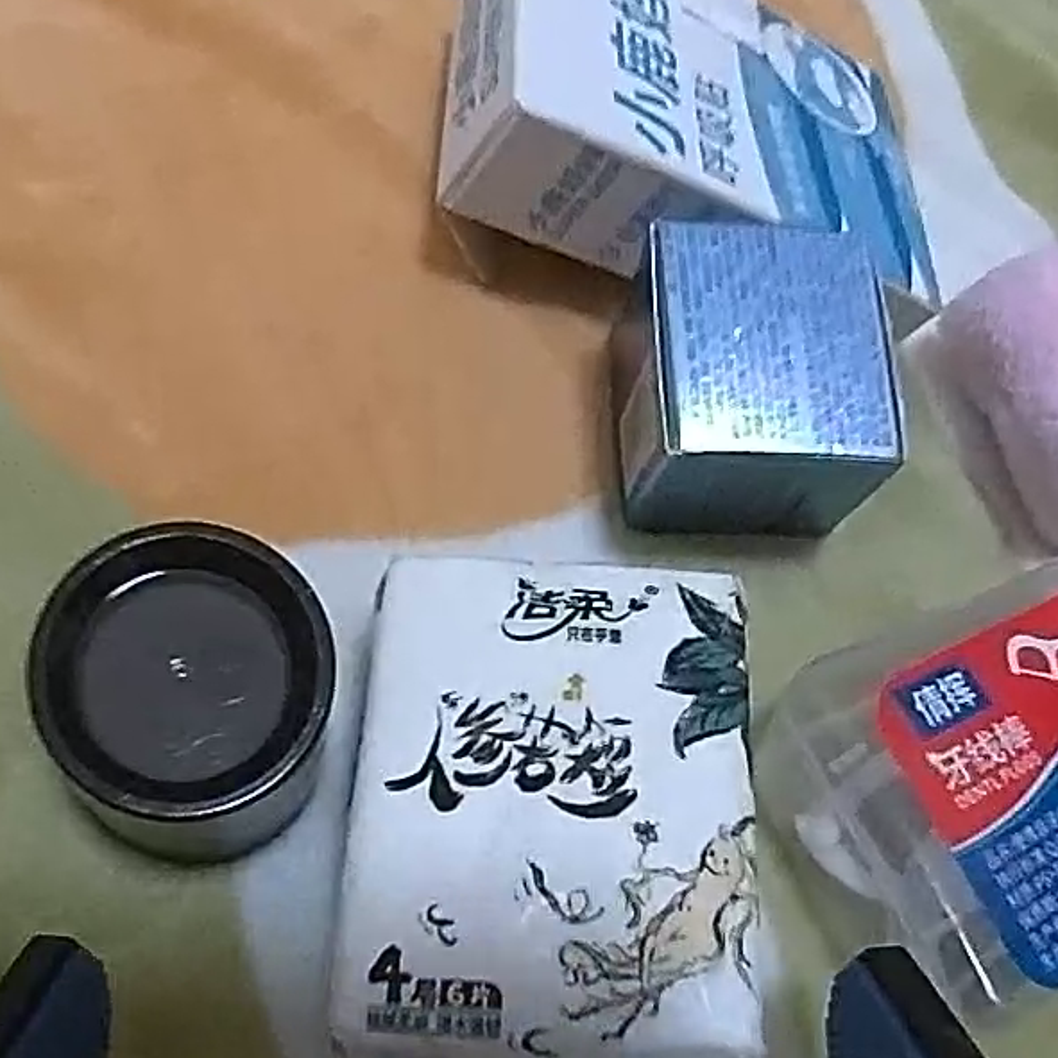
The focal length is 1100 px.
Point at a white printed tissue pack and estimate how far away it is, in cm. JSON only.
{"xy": [557, 827], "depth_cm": 11.8}
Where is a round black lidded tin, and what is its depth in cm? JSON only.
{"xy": [187, 720], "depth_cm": 12.1}
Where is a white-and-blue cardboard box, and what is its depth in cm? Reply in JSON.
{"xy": [679, 93], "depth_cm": 15.5}
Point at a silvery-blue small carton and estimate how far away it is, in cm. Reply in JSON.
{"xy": [759, 380], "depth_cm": 14.2}
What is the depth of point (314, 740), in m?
0.124
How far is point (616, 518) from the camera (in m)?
0.169
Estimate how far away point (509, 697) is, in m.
0.127
